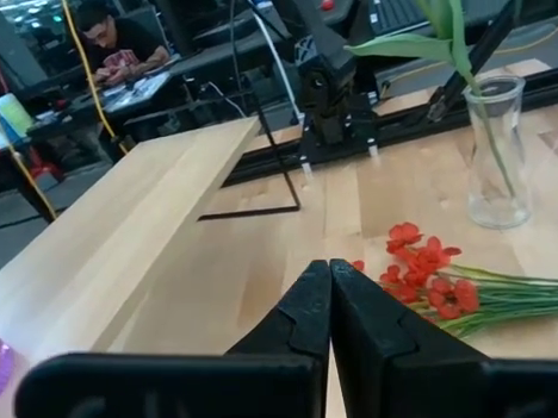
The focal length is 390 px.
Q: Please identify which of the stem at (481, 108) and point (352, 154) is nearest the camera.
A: The stem at (481, 108).
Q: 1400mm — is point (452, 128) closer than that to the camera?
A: Yes.
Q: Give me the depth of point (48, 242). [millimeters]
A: 388mm.
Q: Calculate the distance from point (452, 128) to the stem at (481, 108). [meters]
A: 0.253m.
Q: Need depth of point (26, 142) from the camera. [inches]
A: 80.0in.
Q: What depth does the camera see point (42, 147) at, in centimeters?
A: 357.5cm.
